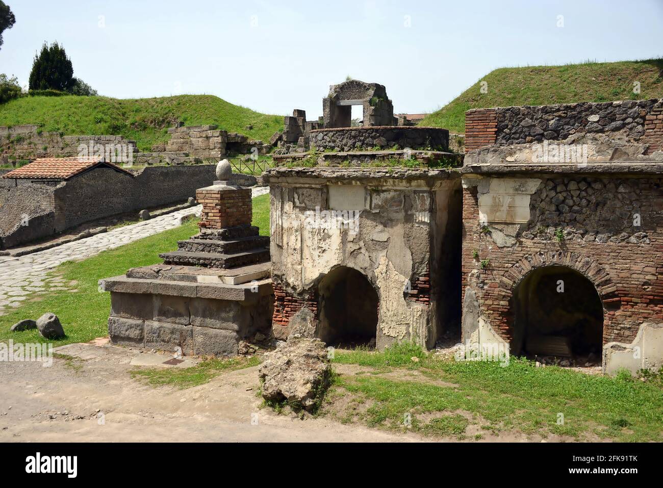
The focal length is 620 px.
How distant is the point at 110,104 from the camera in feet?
145

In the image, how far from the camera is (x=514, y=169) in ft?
31.9

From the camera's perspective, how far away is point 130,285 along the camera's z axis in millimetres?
12523

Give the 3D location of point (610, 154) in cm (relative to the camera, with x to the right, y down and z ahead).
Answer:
(426, -136, 942)

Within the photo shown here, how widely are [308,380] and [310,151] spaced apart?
5066mm

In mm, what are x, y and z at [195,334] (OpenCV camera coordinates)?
(-2684, 1776, 12148)

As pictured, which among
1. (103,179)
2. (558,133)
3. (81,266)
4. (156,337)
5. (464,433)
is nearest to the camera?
(464,433)

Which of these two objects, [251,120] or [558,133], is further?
[251,120]

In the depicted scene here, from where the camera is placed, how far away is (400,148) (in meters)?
11.3

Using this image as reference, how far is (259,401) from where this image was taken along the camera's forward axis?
901cm

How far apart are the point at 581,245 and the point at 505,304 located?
60.2 inches

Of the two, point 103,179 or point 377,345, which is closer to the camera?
point 377,345

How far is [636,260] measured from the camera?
9.20 m

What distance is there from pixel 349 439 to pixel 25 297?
12857 millimetres

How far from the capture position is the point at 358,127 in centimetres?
1173

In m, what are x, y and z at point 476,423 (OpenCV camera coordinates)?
(1.81, 2.24, 7.69)

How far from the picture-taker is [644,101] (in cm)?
928

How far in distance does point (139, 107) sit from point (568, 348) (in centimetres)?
3950

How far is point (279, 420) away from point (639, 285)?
5.65 m

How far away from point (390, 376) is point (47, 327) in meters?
7.96

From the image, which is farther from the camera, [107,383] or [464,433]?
[107,383]

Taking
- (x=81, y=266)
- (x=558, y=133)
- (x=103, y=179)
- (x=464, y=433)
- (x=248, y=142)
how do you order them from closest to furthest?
1. (x=464, y=433)
2. (x=558, y=133)
3. (x=81, y=266)
4. (x=103, y=179)
5. (x=248, y=142)
